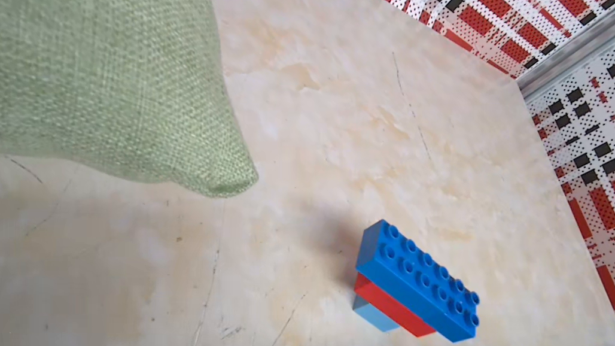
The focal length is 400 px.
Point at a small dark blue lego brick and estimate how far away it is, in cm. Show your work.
Location: (395, 264)
Endpoints: (363, 238), (477, 326)
Size in the image = √((477 − 363)² + (326 − 238)²) = 144 px
Physical size ≈ 9.6 cm
Depth = focal length × physical size ÷ size in the image = 400 × 9.6 ÷ 144 = 26.7 cm
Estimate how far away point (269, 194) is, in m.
0.299
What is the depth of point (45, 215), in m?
0.206
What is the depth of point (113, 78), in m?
0.133
